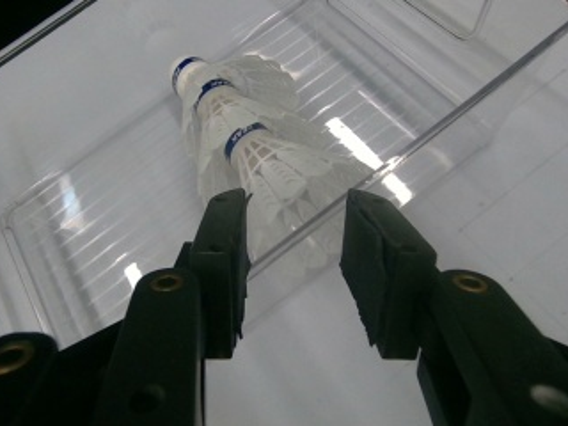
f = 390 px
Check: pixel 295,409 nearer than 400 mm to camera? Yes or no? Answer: yes
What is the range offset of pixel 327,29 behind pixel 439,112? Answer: 34 mm
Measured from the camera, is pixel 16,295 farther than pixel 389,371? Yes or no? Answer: yes
